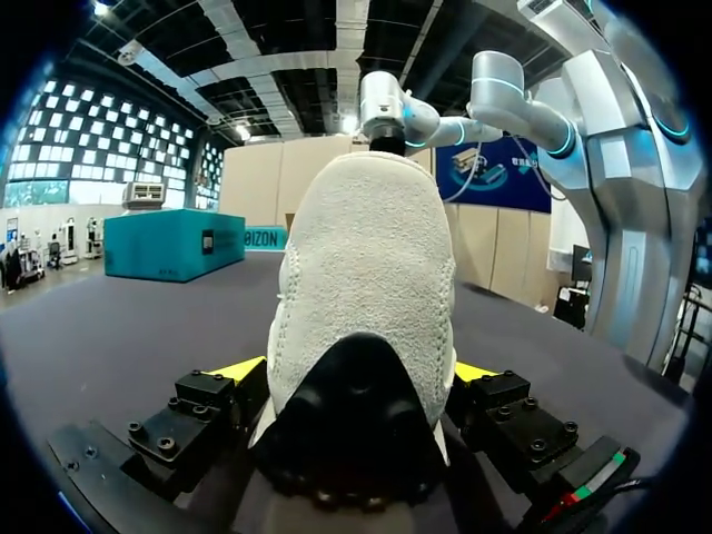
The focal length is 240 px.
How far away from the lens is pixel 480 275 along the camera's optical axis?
7.343 feet

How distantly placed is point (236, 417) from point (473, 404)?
0.269 feet

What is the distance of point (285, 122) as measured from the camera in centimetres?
529.6

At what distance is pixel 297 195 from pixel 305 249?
2471mm

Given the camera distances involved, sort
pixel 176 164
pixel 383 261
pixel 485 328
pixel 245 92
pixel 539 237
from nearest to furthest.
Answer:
1. pixel 383 261
2. pixel 485 328
3. pixel 539 237
4. pixel 245 92
5. pixel 176 164

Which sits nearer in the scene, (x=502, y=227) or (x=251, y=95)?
(x=502, y=227)

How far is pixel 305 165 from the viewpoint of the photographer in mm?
2262

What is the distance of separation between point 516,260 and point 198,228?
278.3 centimetres

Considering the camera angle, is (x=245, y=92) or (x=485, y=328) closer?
(x=485, y=328)

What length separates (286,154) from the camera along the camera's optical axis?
2.254m

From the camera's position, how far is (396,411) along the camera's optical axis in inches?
1.74

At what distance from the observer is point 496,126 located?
370mm

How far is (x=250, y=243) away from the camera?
1.570 meters

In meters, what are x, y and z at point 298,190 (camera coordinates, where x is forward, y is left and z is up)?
(2.317, 0.583, 0.856)

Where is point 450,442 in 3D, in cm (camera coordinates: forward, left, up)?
(8.6, -4.7, -8.3)

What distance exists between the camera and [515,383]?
0.204 feet

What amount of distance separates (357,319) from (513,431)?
0.054 metres

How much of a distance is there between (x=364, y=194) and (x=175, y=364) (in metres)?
0.185

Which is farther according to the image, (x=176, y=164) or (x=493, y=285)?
(x=176, y=164)

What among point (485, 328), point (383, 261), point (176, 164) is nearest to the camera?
point (383, 261)

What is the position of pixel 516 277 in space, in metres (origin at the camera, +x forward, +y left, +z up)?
(2.214, -1.845, -0.058)

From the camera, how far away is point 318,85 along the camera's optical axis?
13.868 feet

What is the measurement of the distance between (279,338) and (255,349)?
153 millimetres
